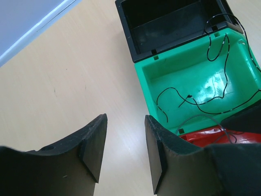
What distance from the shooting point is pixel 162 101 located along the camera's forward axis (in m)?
0.300

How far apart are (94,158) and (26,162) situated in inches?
2.76

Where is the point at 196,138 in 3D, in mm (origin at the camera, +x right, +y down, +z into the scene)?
(84, 49, 207)

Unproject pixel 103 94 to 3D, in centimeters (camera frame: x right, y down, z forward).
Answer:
(-5.9, -1.3, 33.5)

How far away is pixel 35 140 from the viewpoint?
0.362m

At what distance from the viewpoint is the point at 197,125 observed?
20.9cm

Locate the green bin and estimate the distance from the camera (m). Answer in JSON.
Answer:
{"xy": [163, 77], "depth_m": 0.305}

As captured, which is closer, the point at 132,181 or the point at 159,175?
the point at 159,175

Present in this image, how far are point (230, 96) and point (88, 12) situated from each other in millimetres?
354

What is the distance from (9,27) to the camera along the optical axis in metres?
0.390

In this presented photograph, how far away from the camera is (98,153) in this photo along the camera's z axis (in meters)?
0.122

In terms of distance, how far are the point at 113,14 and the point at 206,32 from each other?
22.1 cm

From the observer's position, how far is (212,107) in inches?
10.90

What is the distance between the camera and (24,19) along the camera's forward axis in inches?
15.34

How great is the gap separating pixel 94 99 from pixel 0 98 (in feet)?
0.872

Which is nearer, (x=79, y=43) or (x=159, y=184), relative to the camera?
(x=159, y=184)

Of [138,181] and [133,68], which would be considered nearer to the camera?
[138,181]

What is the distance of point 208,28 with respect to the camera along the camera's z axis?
224 mm
